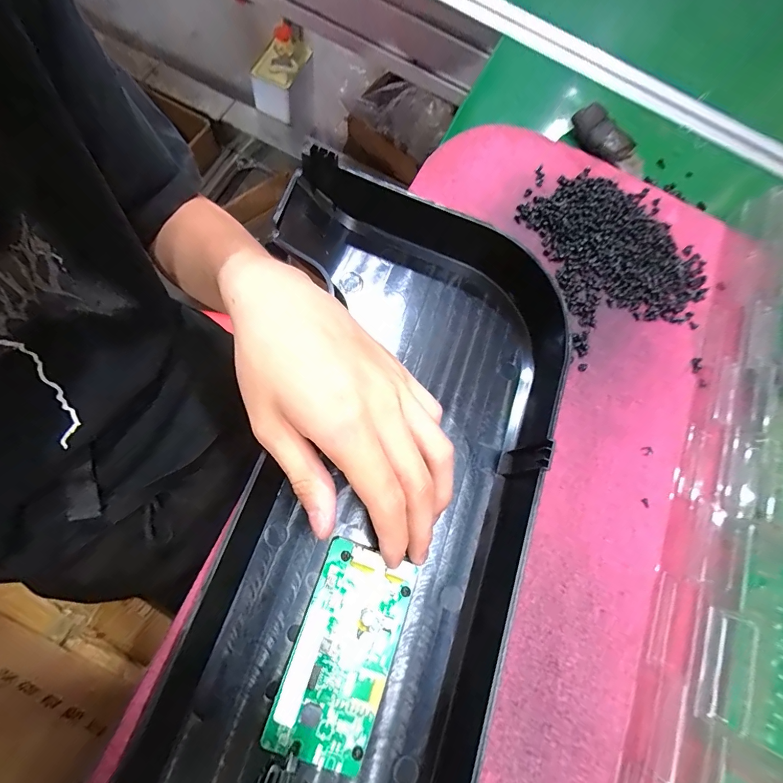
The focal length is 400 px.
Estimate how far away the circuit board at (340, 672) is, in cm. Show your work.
Edge pixels: (380, 554), (306, 764)
True span ≈ 11.0 cm
Span in the image = √((380 − 306)² + (764 − 554)²) = 223 px
Depth = focal length × true span / span in the image = 400 × 11.0 / 223 = 19.7 cm
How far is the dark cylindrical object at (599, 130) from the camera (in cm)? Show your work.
Edge pixels: (576, 111), (622, 161)
True span ≈ 5.6 cm
Span in the image = √((622 − 576)² + (161 − 111)²) = 68 px
Depth = focal length × true span / span in the image = 400 × 5.6 / 68 = 32.9 cm
